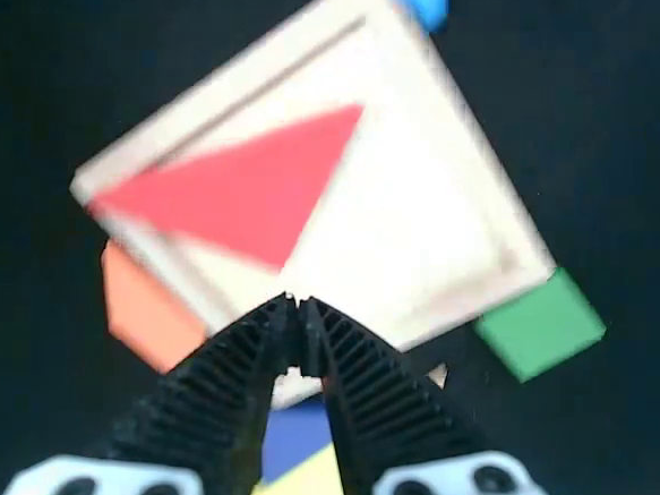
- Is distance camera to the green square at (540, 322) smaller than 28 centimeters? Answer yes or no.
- yes
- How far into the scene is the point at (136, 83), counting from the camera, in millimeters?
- 173 millimeters
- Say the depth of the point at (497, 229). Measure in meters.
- 0.183 meters
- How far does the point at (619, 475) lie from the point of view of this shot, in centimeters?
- 25.3 centimeters
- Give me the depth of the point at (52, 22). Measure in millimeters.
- 164 millimeters
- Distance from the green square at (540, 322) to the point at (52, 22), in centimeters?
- 20.0 centimeters
